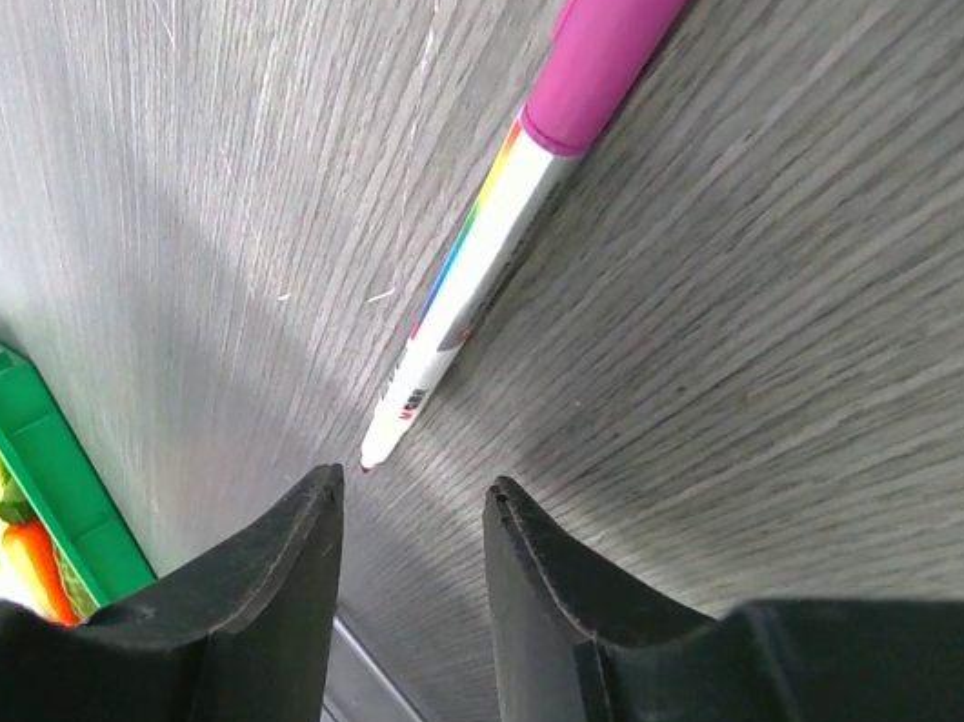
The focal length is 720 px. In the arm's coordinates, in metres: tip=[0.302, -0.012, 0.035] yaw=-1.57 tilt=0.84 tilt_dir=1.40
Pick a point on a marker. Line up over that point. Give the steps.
Marker: pixel (622, 6)
Going straight down, the gripper lands at: (481, 435)
Error right in the image ≈ 0.024 m
Error up in the image ≈ 0.094 m
Image right, in the arm's axes = (cos(yaw), sin(yaw)) = (cos(-1.57), sin(-1.57)) = (0.001, -1.000)
Image up, in the arm's axes = (-sin(yaw), cos(yaw)) = (1.000, 0.001)
Move = error right × image right + error up × image up = 0.024 × (0.001, -1.000) + 0.094 × (1.000, 0.001) = (0.094, -0.024) m
New position = tip + move = (0.302, -0.012) + (0.094, -0.024) = (0.396, -0.036) m
Distance to move = √(0.094² + (-0.024)²) = 0.097 m
Lined up before the move (within 0.02 m)? 0.097 ≥ 0.02, so no
